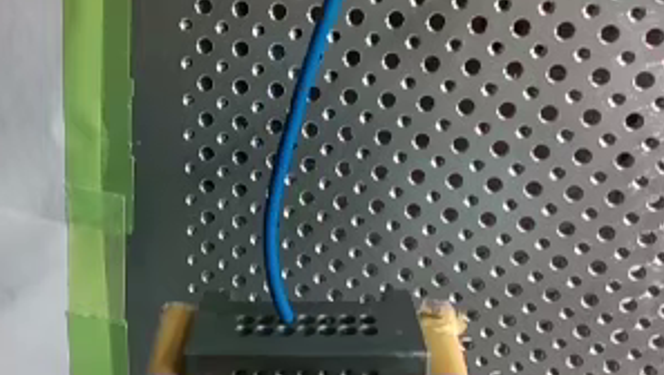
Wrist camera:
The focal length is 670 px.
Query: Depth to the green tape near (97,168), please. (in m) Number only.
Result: 0.394
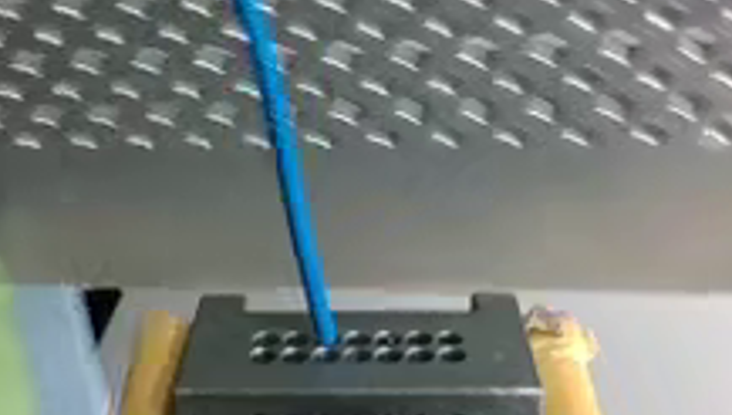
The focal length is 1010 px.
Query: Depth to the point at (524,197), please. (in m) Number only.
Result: 0.326
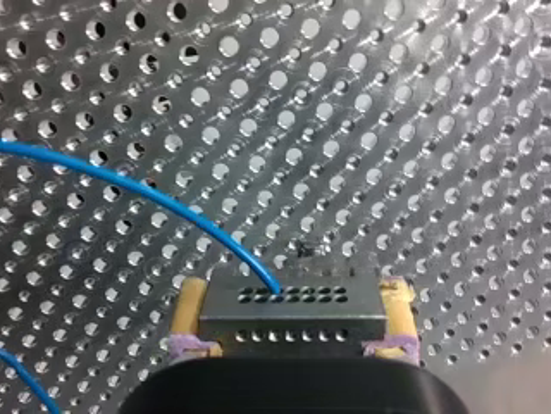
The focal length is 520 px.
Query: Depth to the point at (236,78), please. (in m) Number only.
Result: 0.274
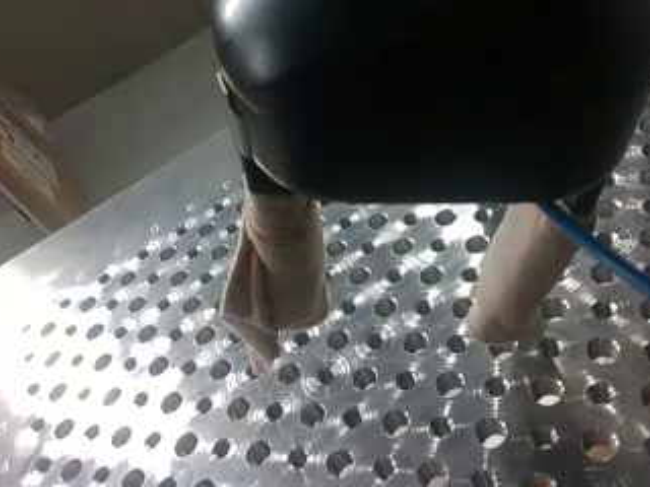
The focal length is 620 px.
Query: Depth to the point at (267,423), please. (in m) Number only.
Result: 0.198
